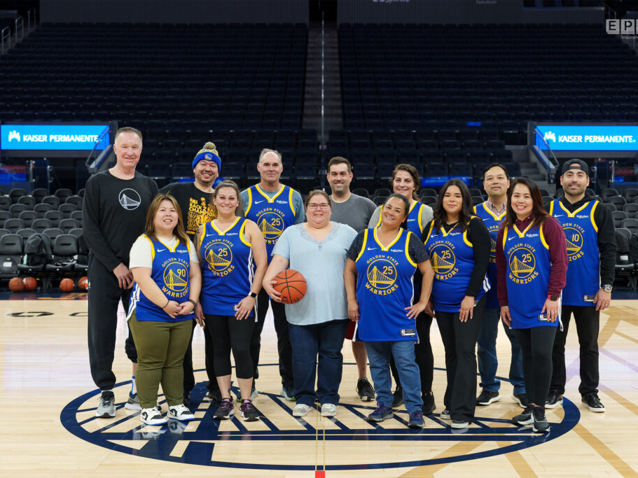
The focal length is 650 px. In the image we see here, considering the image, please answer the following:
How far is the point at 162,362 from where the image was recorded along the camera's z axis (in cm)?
381

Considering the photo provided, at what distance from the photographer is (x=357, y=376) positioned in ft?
16.7

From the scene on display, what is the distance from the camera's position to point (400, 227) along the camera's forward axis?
13.5 feet

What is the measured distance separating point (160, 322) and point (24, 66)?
17549 millimetres

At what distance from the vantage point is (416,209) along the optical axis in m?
4.19

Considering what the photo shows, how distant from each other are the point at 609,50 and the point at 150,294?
1986 centimetres

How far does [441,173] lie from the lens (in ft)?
38.7

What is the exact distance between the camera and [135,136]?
401cm

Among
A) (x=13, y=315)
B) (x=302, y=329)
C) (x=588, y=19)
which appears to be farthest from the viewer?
(x=588, y=19)

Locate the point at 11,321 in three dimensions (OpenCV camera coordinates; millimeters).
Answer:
(-3431, 923, 7324)

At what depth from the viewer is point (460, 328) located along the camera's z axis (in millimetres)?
3760

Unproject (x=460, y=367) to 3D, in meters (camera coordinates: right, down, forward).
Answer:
(0.82, 0.74, 3.74)

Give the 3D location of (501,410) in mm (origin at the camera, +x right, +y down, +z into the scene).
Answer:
(1162, 1095, 4133)

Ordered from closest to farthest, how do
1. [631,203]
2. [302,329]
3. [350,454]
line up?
[350,454] < [302,329] < [631,203]

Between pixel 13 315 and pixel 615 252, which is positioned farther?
pixel 13 315

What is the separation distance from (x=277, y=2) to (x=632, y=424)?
21896 millimetres

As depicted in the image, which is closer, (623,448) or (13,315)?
(623,448)

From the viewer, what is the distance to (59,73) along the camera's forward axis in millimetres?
18076

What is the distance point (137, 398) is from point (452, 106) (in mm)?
12992

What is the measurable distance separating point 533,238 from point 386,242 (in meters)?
0.83

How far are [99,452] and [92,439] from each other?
23 cm

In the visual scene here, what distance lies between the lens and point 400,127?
1456 centimetres

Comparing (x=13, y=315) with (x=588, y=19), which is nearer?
(x=13, y=315)
